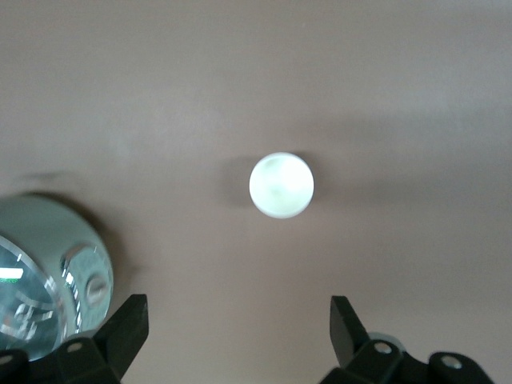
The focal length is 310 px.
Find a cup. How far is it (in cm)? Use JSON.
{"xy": [282, 184], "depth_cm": 38.2}
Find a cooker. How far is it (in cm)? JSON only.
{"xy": [44, 271], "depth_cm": 35.3}
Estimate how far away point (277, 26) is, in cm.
41.4
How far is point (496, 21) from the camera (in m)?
0.407
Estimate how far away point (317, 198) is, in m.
0.460
